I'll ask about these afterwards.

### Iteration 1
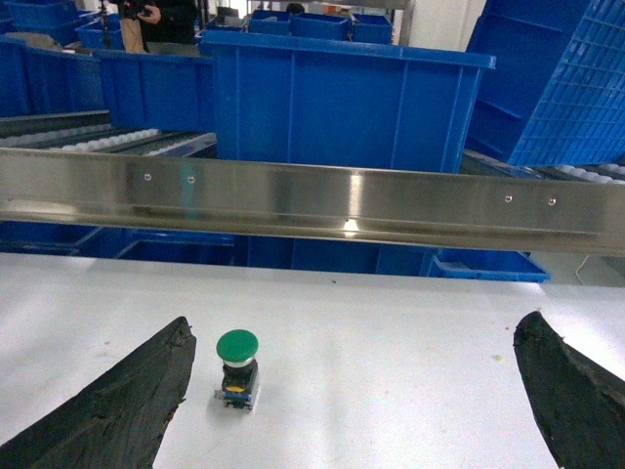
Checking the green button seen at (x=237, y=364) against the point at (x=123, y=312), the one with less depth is the green button seen at (x=237, y=364).
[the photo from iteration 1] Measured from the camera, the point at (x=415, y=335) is 49.4 centimetres away.

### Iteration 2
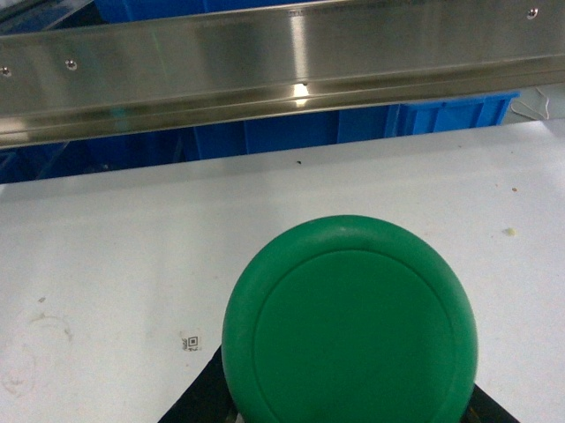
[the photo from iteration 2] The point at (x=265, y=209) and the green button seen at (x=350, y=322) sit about 32.4 centimetres from each other.

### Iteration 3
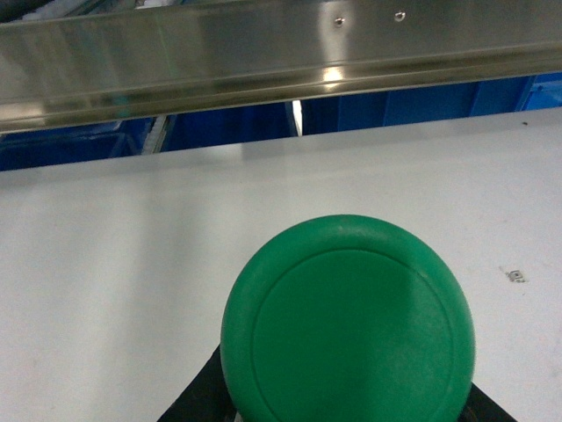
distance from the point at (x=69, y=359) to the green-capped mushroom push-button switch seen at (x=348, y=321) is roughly 32.6 centimetres
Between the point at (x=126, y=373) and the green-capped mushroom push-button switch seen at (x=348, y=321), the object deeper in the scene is the point at (x=126, y=373).
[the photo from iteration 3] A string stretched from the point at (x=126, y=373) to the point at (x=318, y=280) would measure 29.2 centimetres.

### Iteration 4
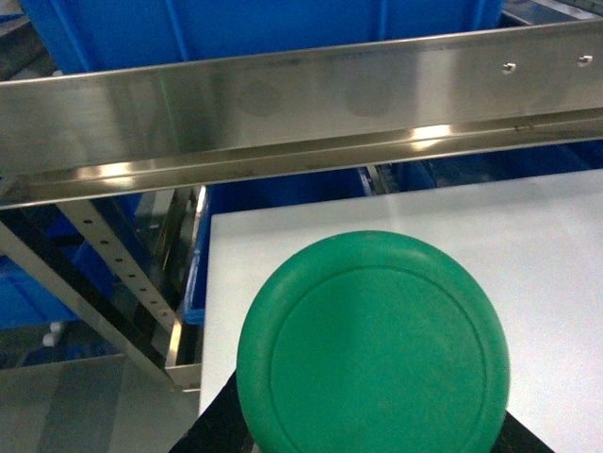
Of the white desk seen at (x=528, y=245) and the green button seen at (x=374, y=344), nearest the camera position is the green button.
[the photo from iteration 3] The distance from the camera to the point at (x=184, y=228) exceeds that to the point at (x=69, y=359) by 8.4 centimetres.

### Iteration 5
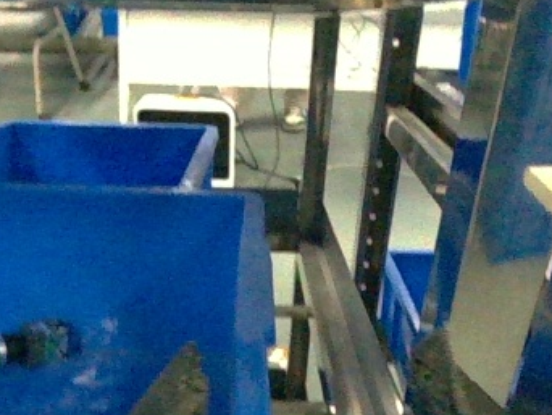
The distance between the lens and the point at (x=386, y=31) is 89.8 centimetres.
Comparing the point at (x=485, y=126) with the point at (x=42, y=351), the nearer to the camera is the point at (x=485, y=126).
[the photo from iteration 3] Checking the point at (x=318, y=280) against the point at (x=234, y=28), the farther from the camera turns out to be the point at (x=234, y=28).
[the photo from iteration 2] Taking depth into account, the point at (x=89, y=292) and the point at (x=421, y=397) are 34.4 centimetres apart.
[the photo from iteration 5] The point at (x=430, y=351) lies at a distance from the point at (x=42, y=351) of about 56.8 centimetres.
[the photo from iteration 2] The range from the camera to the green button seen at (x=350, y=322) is 6.4 centimetres.
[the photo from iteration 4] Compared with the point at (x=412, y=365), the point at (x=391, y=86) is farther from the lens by 19.7 centimetres.
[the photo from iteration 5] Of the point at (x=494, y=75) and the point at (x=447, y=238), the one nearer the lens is the point at (x=494, y=75).
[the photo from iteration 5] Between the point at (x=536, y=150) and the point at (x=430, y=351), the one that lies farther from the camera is the point at (x=536, y=150).
